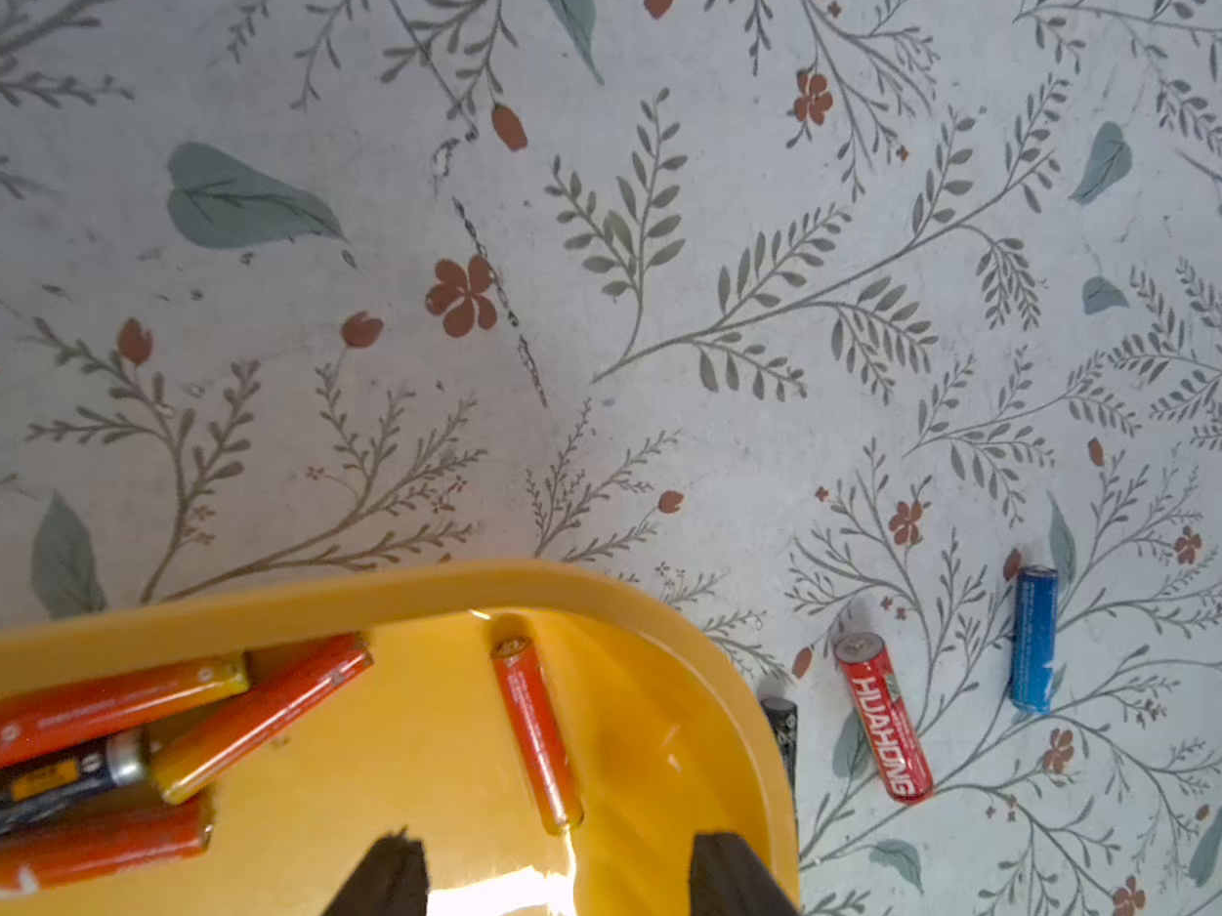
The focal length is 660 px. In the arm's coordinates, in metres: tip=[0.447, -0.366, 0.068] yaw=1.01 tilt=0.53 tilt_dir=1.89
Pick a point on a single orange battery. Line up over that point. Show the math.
Single orange battery: at (536, 730)
Where the gripper would land: (484, 711)
Gap right in the picture: about 0.011 m
Gap up in the picture: about -0.004 m
Picture right, in the arm's axes = (cos(yaw), sin(yaw)) = (cos(1.01), sin(1.01)) = (0.532, 0.847)
Picture up, in the arm's axes = (-sin(yaw), cos(yaw)) = (-0.847, 0.532)
Move = gap right * picture right + gap up * picture up = 0.011 * (0.532, 0.847) + (-0.004) * (-0.847, 0.532) = (0.009, 0.007) m
Goal = tip + move = (0.447, -0.366) + (0.009, 0.007) = (0.456, -0.359) m
Length of the move = sqrt(0.009^2 + 0.007^2) = 0.011 m
Lined up to begin with (within 0.02 m)? 0.011 < 0.02, so yes
